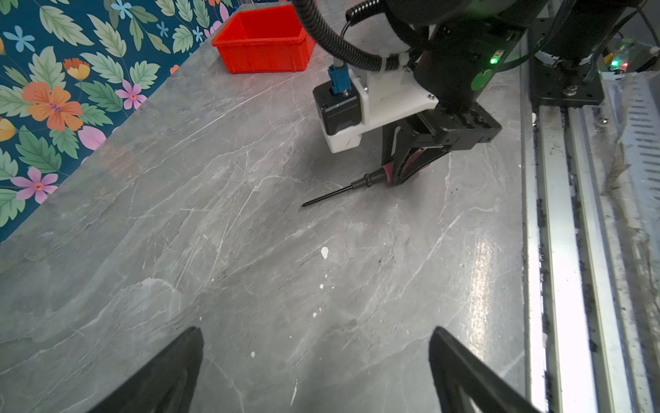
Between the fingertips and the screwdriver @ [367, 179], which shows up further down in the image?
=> The fingertips
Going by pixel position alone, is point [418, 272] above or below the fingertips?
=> Above
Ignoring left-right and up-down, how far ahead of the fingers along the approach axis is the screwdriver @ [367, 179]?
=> Approximately 8.1 inches
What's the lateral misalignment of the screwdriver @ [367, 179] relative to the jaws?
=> 2.2 inches right
